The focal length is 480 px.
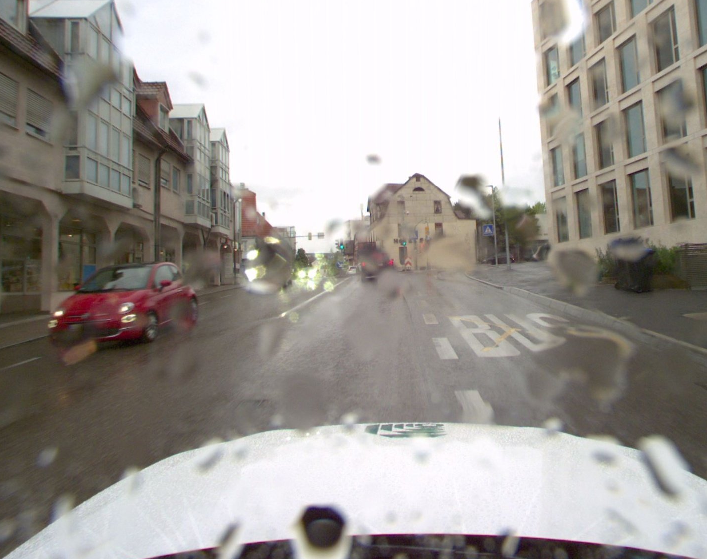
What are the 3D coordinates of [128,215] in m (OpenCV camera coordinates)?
(-8.62, -2.54, 19.54)

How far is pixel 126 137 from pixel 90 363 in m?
11.4

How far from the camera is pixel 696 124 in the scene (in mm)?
20793

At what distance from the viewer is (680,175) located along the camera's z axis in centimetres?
2248

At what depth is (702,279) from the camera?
39.4 ft

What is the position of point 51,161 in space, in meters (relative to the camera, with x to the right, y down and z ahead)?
(-8.70, -3.43, 14.69)

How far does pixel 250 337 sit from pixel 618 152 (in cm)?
2594

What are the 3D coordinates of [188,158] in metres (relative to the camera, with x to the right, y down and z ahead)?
(-8.27, -6.15, 25.03)

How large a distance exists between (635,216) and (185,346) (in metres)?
25.9

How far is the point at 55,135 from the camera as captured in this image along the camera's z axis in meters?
14.8

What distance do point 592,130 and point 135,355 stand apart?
29.3 m

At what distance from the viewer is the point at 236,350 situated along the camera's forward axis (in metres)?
7.84

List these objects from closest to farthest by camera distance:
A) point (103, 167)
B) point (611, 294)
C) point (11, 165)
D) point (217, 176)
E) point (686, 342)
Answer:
point (686, 342)
point (611, 294)
point (11, 165)
point (103, 167)
point (217, 176)

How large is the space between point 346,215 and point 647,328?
29.2 m

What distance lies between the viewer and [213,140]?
29.2 metres

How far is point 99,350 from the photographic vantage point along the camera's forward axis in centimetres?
913

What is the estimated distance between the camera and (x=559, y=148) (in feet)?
110

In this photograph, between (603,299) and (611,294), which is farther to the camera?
(611,294)

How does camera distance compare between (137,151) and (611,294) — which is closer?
(611,294)

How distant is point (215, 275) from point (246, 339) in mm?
27982

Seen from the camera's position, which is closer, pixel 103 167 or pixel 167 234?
pixel 103 167

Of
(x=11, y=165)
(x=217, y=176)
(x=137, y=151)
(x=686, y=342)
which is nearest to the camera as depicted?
(x=686, y=342)

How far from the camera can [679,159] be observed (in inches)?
880
